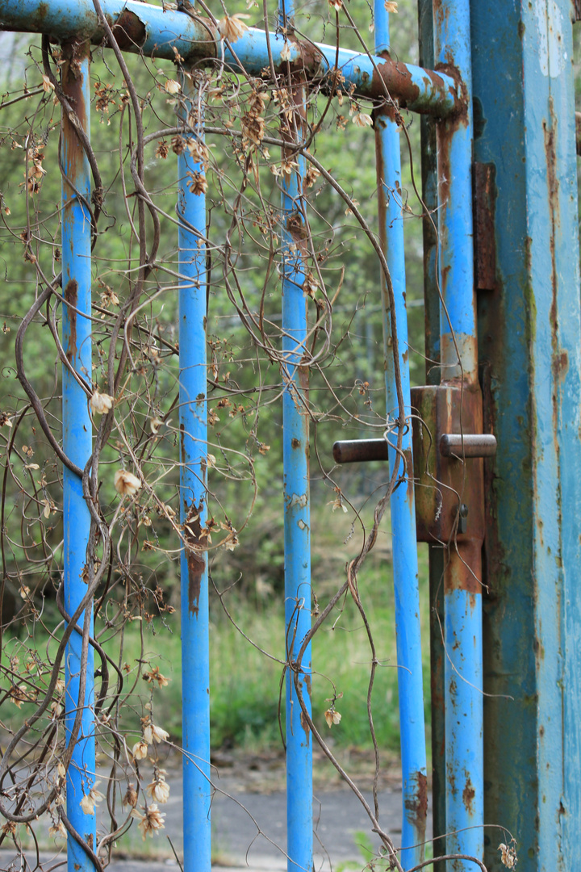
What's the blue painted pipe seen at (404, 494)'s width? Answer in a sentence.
It's about 0.02 m across.

